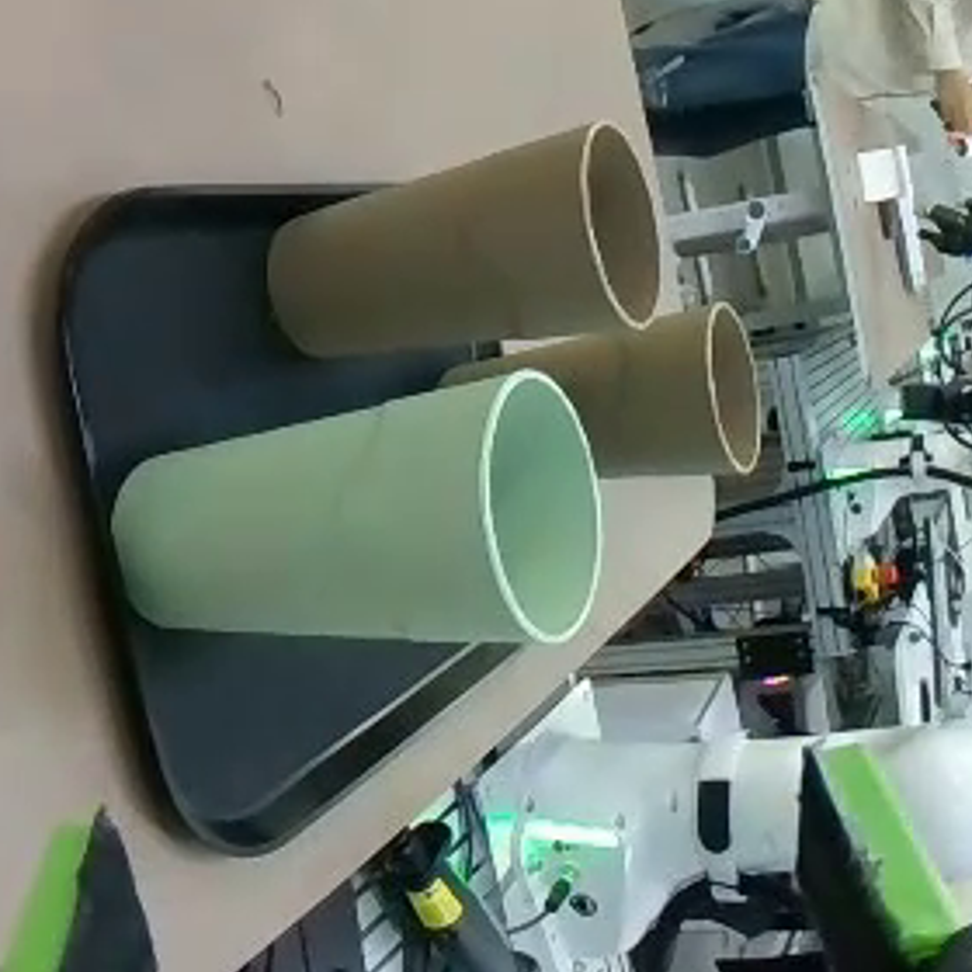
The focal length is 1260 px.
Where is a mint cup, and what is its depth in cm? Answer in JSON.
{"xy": [432, 518], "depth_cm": 36.2}
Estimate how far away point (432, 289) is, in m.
0.51
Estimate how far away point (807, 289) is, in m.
4.40
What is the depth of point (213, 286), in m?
0.51
